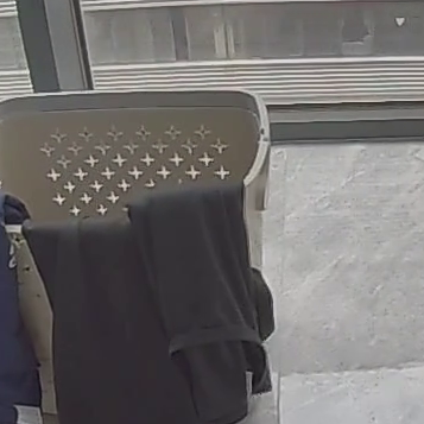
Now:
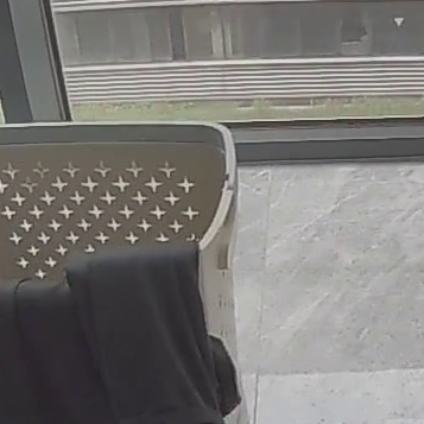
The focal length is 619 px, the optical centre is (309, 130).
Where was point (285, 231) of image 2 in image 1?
[301, 201]
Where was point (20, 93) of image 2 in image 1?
[53, 81]
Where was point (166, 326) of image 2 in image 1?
[217, 253]
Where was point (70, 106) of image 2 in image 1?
[95, 90]
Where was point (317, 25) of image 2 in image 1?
[329, 13]
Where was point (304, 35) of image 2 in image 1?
[317, 22]
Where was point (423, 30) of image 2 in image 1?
out of view
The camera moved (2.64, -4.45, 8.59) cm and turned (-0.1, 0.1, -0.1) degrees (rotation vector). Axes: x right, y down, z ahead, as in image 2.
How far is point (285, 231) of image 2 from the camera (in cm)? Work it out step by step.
Same point in image 1: (301, 201)
Lens distortion: small
With the camera's turn undone = (301, 201) rotated by (0.1, -0.1, 0.1) degrees = (300, 200)
Disparity in y = 200 − 231 = -31 px
Pixels from centre = 200 − 130 = 70 px
Depth = (focal length × move down − pixels from centre × move ahead) / disparity = (619 × (-4.45) − 70 × 8.59) / (-31) = (-2754.55 − 601.3) / (-31) = -3355.85 / (-31) = 108.3 cm
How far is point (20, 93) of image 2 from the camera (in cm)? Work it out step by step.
Same point in image 1: (53, 81)
Lens distortion: too large to triangulate
Depth by eye ≈ 114.5 cm
